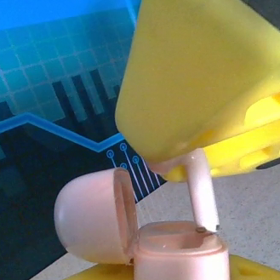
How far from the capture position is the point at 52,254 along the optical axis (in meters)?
0.610

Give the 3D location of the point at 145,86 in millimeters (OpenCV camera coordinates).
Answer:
(1, -11, 68)

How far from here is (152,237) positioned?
7.0cm

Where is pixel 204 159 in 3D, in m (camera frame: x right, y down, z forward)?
(0.015, 0.004, 0.075)

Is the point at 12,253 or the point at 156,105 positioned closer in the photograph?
the point at 156,105

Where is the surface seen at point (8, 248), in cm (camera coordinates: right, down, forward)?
(-21.7, 18.1, 56.6)

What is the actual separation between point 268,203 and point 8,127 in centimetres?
45.4

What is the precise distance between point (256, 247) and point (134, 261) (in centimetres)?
41.9

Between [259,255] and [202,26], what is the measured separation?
1.388 ft

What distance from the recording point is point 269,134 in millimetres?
82

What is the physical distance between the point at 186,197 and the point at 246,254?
0.247m

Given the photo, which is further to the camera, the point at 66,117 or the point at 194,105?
the point at 66,117

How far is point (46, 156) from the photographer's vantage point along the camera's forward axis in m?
0.621

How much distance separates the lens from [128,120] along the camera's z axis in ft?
0.241

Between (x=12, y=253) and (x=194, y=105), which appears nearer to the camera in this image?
(x=194, y=105)

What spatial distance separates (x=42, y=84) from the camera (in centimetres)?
62.9

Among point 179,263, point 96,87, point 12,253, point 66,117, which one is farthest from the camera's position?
point 96,87

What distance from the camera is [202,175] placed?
73mm

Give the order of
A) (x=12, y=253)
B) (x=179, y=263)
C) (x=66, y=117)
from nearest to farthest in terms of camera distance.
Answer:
(x=179, y=263) → (x=12, y=253) → (x=66, y=117)

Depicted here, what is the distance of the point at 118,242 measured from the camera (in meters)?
0.063

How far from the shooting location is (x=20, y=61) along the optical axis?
60.6 centimetres

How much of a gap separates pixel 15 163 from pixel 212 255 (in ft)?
1.879

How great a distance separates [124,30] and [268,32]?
0.737 meters
